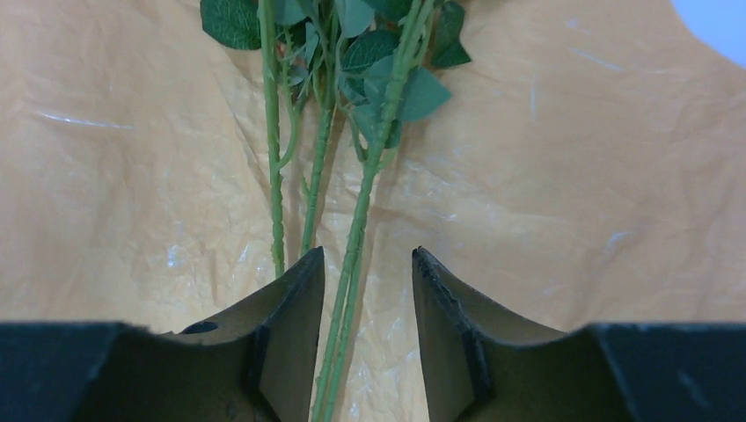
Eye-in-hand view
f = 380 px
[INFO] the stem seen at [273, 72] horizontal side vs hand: left
